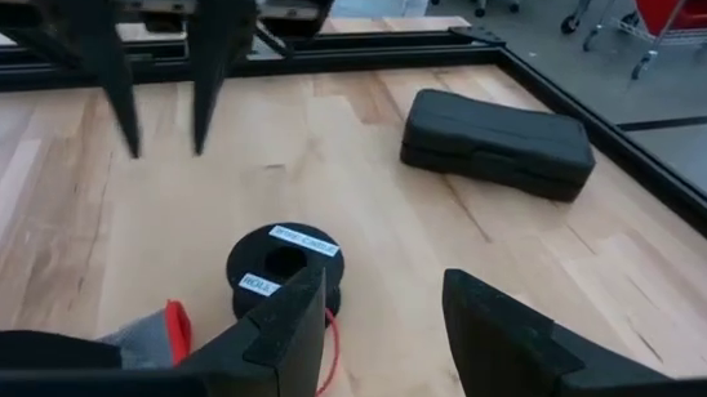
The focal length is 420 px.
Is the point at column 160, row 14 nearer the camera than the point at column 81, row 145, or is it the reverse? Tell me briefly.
Closer: the point at column 160, row 14
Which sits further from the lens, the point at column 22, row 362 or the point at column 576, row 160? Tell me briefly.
Probably the point at column 576, row 160.
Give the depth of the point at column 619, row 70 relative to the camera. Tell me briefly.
2.579 metres or so.
